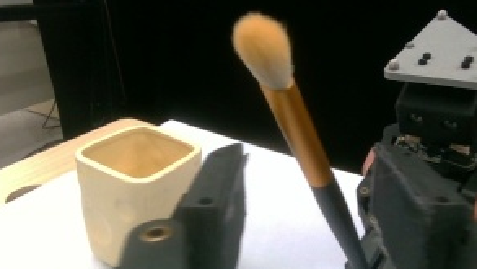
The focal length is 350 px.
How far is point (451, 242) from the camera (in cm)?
7.3
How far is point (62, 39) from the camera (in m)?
1.18
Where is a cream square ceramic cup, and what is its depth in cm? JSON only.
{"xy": [137, 165], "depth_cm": 35.1}
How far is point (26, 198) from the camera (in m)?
0.39
